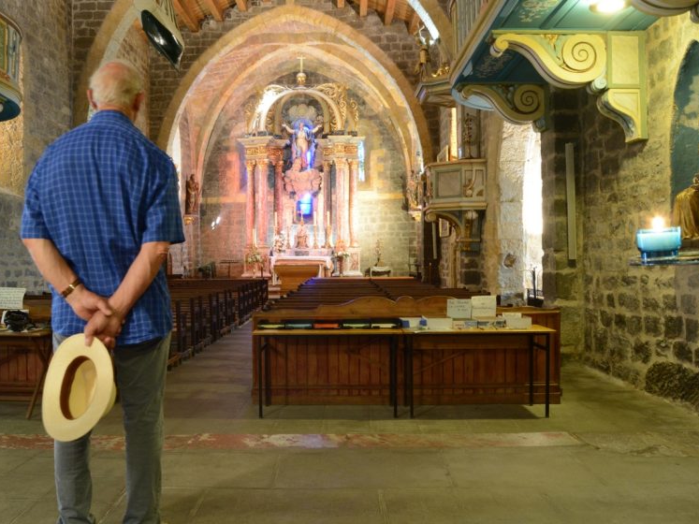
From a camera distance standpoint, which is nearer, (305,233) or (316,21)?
(316,21)

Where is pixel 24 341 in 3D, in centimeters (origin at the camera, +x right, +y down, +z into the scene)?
(-253, 62, 434)

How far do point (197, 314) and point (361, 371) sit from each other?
3760mm

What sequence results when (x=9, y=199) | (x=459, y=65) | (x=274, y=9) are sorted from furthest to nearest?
(x=274, y=9)
(x=9, y=199)
(x=459, y=65)

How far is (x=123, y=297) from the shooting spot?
1.78 meters

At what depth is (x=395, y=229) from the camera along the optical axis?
18968 millimetres

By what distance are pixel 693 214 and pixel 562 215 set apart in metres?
1.97

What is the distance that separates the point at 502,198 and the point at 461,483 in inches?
249

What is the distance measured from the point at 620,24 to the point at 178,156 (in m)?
14.9

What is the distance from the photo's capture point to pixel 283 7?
14938 millimetres

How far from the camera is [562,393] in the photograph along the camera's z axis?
15.4 feet

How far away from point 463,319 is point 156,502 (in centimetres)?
269

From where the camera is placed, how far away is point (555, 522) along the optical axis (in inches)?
89.7

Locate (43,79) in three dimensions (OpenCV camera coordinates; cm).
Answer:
(-551, -329, 1002)

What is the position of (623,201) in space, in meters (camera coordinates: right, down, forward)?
(2.47, -0.54, 5.07)

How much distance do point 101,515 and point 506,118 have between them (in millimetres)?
5272

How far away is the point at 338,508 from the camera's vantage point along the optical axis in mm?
2416

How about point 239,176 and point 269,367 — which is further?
point 239,176

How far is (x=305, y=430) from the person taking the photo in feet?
12.0

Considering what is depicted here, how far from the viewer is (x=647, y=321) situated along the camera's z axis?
467 cm

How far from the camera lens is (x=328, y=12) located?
15324 mm

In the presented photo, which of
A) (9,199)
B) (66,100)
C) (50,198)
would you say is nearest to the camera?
(50,198)

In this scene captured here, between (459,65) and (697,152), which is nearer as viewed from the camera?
(697,152)
